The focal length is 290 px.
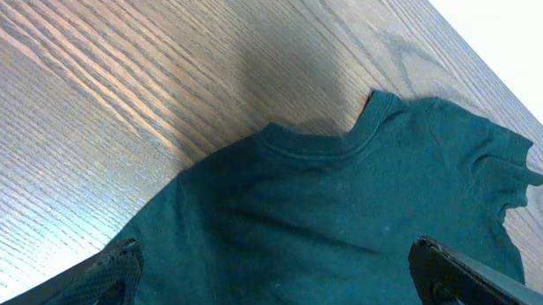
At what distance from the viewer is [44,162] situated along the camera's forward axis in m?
0.20

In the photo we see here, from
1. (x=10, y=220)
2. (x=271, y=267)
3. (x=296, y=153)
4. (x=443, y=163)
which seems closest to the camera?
(x=10, y=220)

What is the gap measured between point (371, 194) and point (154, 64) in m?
0.23

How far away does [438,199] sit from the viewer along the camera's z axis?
318mm

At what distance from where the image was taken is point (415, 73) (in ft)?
1.08

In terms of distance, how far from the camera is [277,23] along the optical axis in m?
0.28

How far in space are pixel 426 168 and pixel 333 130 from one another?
0.13 m

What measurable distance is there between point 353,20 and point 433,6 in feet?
0.44

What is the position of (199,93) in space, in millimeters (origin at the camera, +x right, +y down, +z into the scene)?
(-61, -50, 242)

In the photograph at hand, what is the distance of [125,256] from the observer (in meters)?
0.09

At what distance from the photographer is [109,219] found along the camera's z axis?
0.21 m

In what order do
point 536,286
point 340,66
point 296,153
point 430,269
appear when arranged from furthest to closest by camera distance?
point 536,286
point 340,66
point 296,153
point 430,269

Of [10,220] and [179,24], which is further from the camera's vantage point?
[179,24]

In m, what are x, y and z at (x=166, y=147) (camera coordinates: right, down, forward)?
(-0.083, -0.004, 0.227)

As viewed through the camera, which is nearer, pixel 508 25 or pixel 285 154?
pixel 285 154

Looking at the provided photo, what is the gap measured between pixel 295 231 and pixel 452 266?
187mm

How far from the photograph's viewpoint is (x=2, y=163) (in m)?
0.19

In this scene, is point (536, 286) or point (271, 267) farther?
point (536, 286)

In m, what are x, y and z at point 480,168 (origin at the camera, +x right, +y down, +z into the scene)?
(0.261, 0.020, 0.349)

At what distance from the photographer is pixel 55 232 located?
19.6 centimetres

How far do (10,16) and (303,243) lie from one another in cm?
28.2

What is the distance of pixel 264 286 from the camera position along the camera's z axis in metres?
0.24

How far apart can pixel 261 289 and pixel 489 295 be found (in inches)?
7.97
